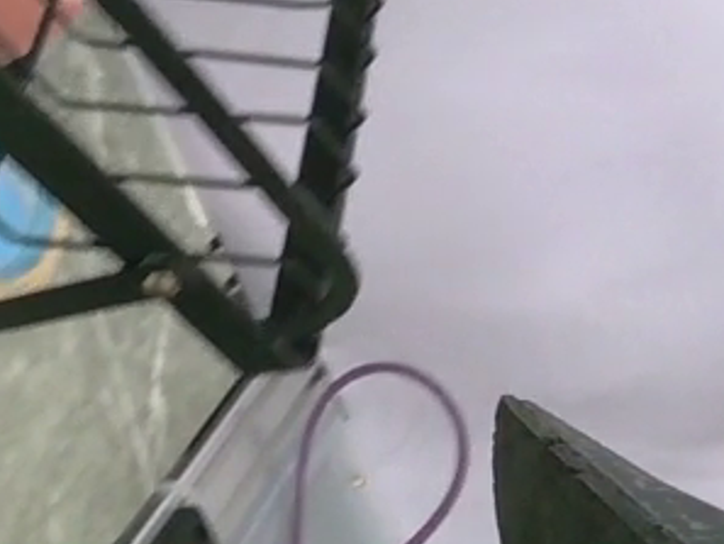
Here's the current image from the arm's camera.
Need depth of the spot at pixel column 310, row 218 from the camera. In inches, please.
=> 9.9 inches.
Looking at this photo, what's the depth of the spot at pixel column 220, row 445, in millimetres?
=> 643 millimetres.
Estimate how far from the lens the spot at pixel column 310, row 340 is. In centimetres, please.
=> 25.8 centimetres.
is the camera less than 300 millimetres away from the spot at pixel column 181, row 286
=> Yes.
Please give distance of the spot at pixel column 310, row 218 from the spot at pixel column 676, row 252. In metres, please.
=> 0.441 metres.
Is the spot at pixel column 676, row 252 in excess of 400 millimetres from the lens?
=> Yes.
